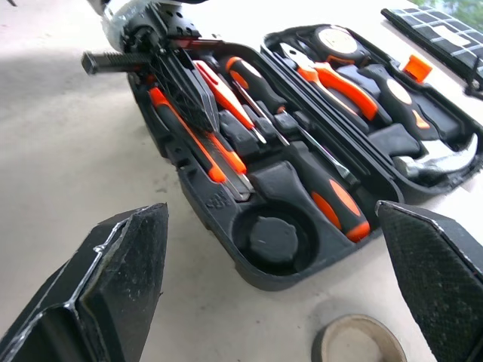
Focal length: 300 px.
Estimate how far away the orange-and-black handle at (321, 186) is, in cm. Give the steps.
Physical size ≈ 9.2 cm
Endpoints: (286, 147), (365, 236)
Size in pixels = sqrt((365 - 286)^2 + (236 - 147)^2) = 119 px
Depth = focal length * physical size / size in pixels = 300 * 9.2 / 119 = 23.2 cm
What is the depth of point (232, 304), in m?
0.192
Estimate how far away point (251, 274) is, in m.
0.182
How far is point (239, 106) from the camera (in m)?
0.266
